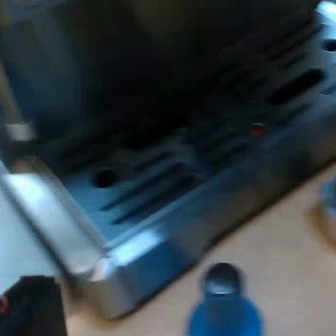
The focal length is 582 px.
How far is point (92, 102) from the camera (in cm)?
44.6
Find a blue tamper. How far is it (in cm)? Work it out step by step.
Position in the image: (224, 317)
Opposite edges: (195, 306), (262, 330)
Span in the image = √((262 − 195)² + (330 − 306)²) = 71 px
Actual span ≈ 4.6 cm
Depth = focal length × actual span ÷ span in the image = 582 × 4.6 ÷ 71 = 37.7 cm
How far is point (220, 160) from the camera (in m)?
0.418
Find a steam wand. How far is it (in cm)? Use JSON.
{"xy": [1, 91], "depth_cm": 38.8}
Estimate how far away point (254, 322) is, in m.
0.378
